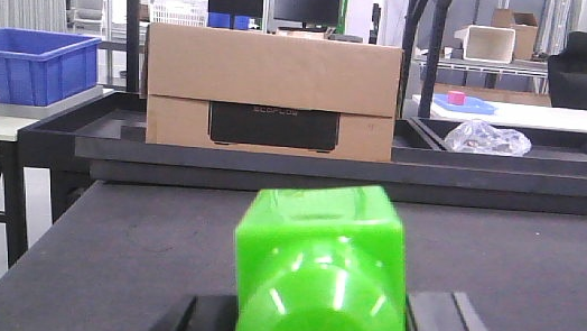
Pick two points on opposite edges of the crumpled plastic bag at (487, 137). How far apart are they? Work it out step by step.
Physical size ≈ 24.9 cm
Endpoints: (448, 134), (529, 141)
Apparent size = √((529 − 448)² + (141 − 134)²) = 81 px
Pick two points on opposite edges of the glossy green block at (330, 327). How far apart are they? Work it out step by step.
Physical size ≈ 2.8 cm
Endpoints: (235, 330), (406, 325)
Apparent size = √((406 − 235)² + (330 − 325)²) = 171 px
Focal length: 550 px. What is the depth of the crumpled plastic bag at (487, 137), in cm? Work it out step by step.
Distance = focal length × physical size ÷ apparent size = 550 × 24.9 ÷ 81 = 169.1 cm
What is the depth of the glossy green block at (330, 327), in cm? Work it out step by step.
Distance = focal length × physical size ÷ apparent size = 550 × 2.8 ÷ 171 = 9.0 cm
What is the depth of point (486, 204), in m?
1.062
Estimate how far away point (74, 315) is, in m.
0.607
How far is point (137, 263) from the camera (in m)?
0.729
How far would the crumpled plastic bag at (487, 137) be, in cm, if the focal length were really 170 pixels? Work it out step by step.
Distance = focal length × physical size ÷ apparent size = 170 × 24.9 ÷ 81 = 52.3 cm
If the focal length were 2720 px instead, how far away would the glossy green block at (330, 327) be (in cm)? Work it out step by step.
Distance = focal length × physical size ÷ apparent size = 2720 × 2.8 ÷ 171 = 44.5 cm
